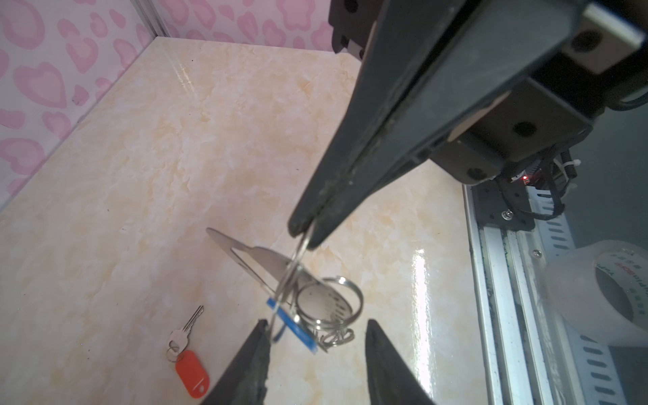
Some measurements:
Operator: To tow the red-tagged key at [194, 377] closer to the centre of the photo, which side of it should the rope be tied to, left or right? Format: JSON
Robot: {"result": "right"}
Operator: If the silver key at [179, 338] were pushed sideways toward the image's middle, would it go left or right? Format: JSON
Robot: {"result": "right"}
